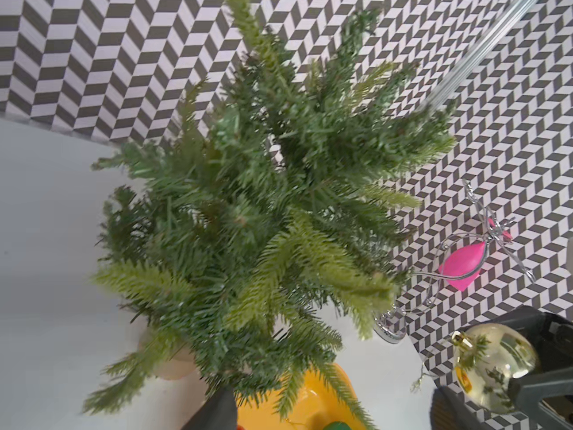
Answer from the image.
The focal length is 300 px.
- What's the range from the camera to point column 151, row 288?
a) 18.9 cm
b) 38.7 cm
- a
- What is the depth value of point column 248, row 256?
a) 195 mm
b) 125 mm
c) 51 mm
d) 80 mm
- a
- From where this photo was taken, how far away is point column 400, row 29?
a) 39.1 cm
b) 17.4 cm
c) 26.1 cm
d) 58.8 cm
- d
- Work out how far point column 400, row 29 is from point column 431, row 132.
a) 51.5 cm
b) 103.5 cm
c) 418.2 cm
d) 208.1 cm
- a
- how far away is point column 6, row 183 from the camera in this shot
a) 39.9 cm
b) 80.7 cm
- a
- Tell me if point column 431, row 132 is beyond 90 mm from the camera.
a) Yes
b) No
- a
